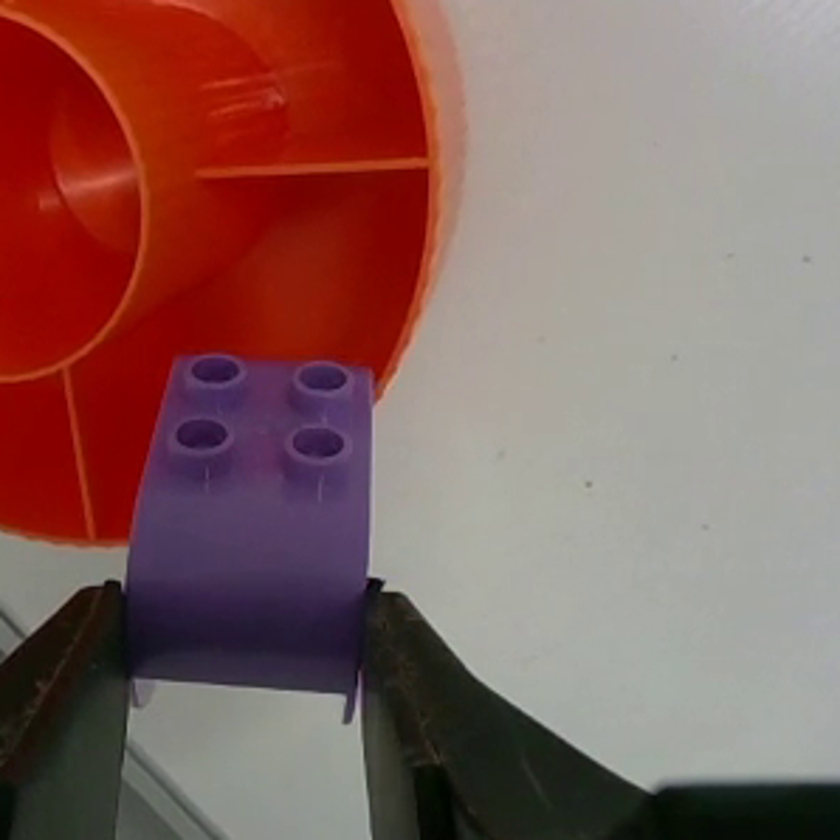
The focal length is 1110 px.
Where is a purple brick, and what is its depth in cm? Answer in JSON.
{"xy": [249, 536], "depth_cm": 14.9}
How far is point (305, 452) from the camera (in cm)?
16.1
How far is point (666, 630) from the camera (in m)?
0.307
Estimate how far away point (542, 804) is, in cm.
7.7
